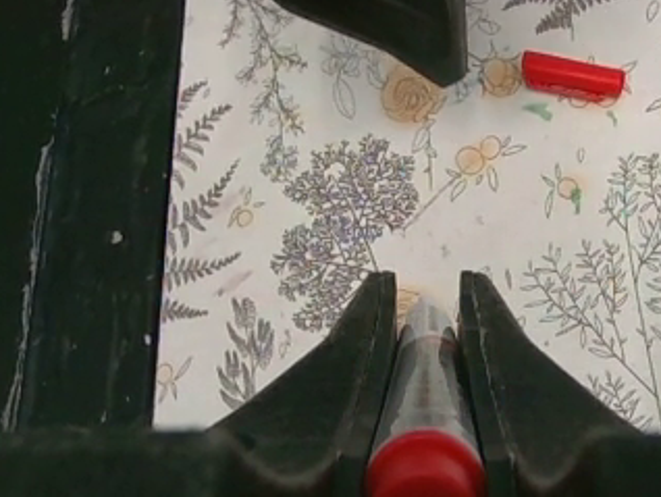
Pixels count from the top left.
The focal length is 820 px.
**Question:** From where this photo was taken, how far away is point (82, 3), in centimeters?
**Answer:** Around 43.7 centimeters

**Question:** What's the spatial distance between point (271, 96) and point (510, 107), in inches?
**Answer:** Around 4.4 inches

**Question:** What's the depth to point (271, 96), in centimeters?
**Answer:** Around 37.5 centimeters

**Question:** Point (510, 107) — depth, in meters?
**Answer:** Around 0.330 meters

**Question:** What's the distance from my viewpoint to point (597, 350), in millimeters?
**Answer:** Around 293 millimeters

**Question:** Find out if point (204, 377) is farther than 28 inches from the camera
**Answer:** No

